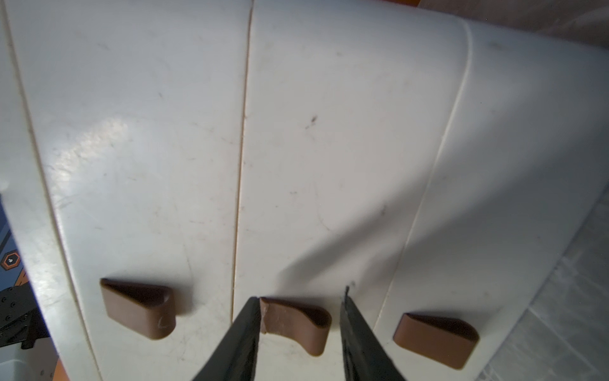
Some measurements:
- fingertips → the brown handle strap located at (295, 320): 1.4 cm
